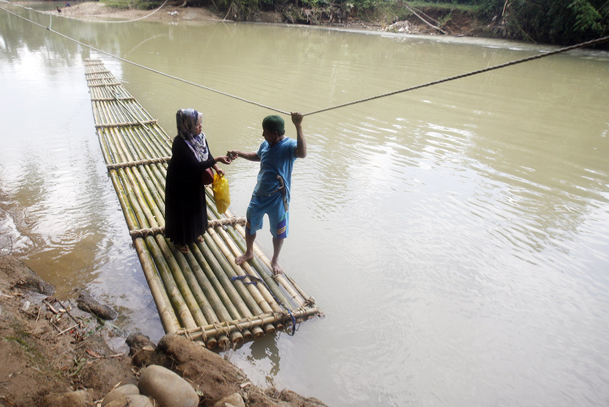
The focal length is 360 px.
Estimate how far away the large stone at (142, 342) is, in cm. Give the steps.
Edges: (129, 352), (155, 346)
Actual size ≈ 14.5 cm
Size in the image = √((155 − 129)² + (352 − 346)²) = 27 px
Distance from the camera = focal length × actual size / size in the image = 360 × 14.5 / 27 = 193.3 cm
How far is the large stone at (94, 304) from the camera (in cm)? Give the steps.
Edges: (77, 291), (115, 318)
Actual size ≈ 28.3 cm
Size in the image = √((115 − 77)² + (318 − 291)²) = 47 px
Distance from the camera = focal length × actual size / size in the image = 360 × 28.3 / 47 = 216.8 cm
